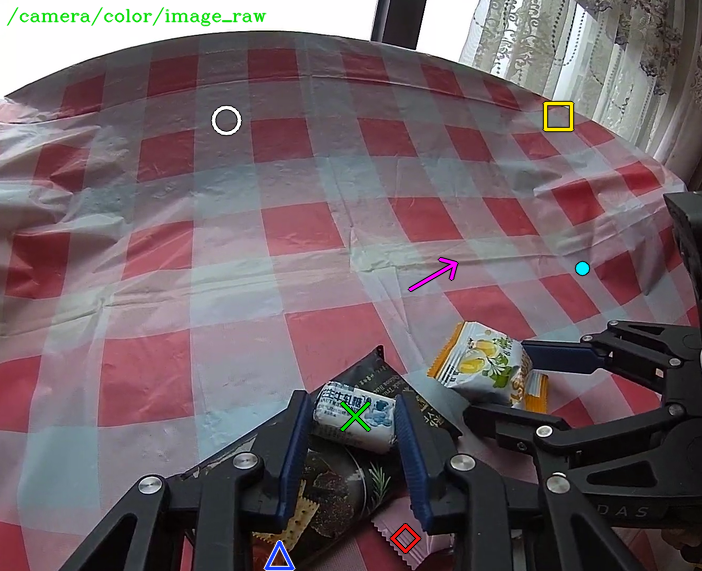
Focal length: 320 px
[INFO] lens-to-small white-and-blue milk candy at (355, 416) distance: 12 centimeters.
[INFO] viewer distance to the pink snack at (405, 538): 9 centimeters.
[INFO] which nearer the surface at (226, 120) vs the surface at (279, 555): The surface at (279, 555).
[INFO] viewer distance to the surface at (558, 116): 39 centimeters.
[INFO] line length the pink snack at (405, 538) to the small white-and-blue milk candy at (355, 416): 5 centimeters.
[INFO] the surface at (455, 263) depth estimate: 25 centimeters.
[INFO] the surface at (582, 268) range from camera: 29 centimeters.
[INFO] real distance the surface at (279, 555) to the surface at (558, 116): 59 centimeters.
